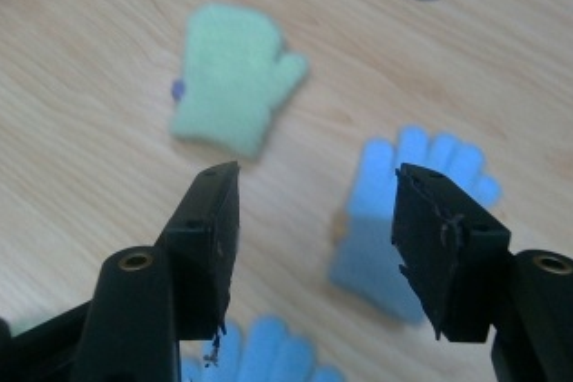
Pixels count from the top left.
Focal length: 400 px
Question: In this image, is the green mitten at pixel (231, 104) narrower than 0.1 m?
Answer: Yes.

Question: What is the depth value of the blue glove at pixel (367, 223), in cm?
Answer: Around 23 cm.

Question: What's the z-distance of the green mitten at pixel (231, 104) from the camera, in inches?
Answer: Around 10 in.

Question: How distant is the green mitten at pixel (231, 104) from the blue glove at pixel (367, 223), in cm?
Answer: Around 11 cm.

